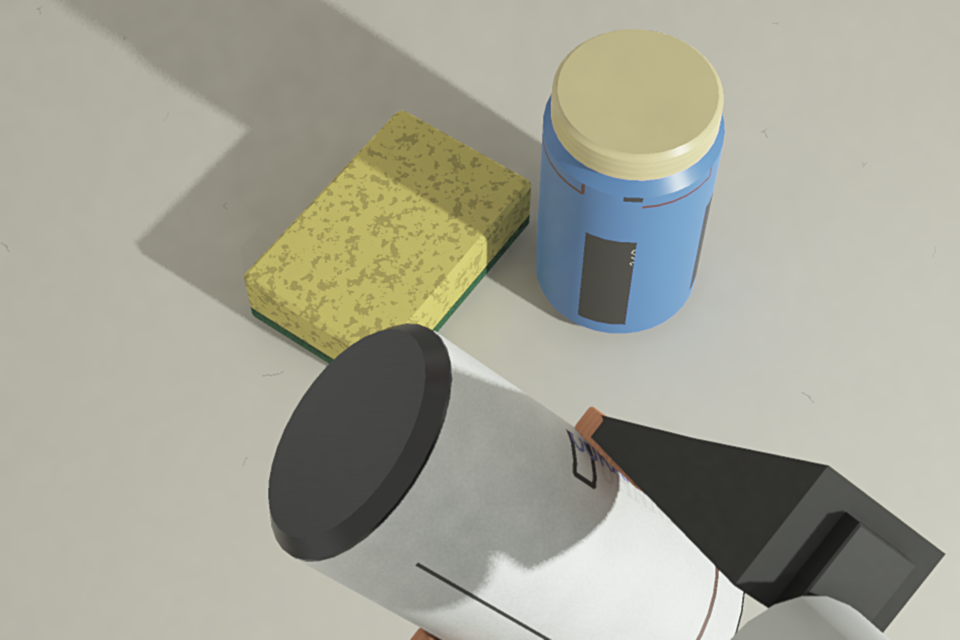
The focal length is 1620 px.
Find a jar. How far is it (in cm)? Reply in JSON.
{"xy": [627, 179], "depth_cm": 59.3}
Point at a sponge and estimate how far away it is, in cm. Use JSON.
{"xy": [389, 240], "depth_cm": 67.5}
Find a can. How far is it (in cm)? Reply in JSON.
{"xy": [478, 507], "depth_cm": 38.6}
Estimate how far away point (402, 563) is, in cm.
38.7
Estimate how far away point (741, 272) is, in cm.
70.2
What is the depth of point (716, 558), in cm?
34.5
